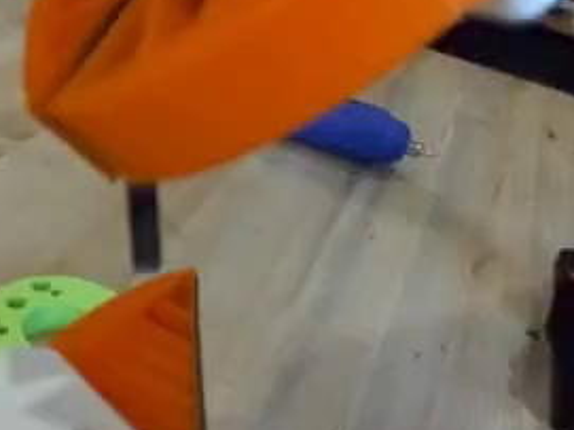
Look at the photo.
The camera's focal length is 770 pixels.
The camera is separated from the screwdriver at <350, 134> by 63.2 centimetres.
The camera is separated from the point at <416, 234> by 57.2 centimetres.
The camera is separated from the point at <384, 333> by 46.4 centimetres.
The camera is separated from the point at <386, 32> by 9.9 centimetres.
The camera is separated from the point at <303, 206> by 56.9 centimetres.
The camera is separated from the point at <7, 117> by 57.1 centimetres.
